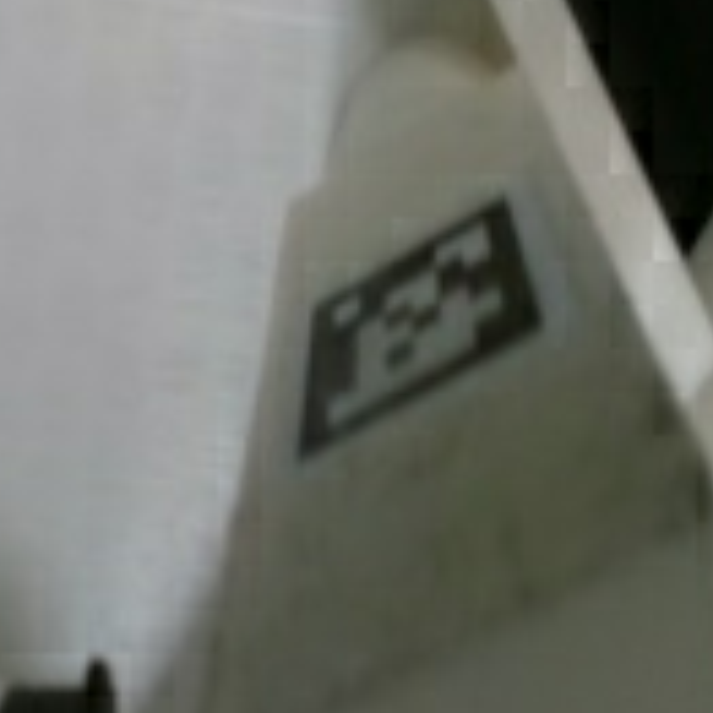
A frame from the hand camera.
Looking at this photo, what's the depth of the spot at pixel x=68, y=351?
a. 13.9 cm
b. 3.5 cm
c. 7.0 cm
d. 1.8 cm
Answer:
a. 13.9 cm
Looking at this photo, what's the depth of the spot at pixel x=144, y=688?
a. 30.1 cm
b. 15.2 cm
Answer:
b. 15.2 cm
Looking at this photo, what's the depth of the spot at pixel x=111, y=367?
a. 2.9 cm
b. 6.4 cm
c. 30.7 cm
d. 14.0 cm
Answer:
d. 14.0 cm
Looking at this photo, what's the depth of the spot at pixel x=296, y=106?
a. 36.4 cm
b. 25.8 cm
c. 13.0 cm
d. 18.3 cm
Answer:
c. 13.0 cm
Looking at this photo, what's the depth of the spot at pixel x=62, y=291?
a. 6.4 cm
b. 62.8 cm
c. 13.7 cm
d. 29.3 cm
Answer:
c. 13.7 cm
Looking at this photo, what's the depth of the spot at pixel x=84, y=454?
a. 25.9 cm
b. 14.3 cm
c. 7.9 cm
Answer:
b. 14.3 cm
